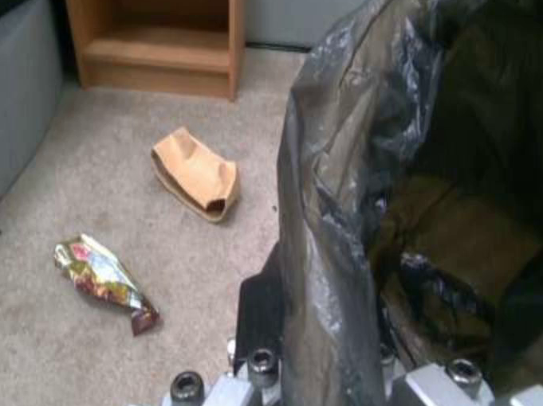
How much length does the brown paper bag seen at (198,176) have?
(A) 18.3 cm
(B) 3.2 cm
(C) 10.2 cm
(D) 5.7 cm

A

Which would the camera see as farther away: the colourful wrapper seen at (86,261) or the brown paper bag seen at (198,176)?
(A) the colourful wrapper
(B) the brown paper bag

B

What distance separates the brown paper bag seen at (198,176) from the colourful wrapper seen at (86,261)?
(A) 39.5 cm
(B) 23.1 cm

B

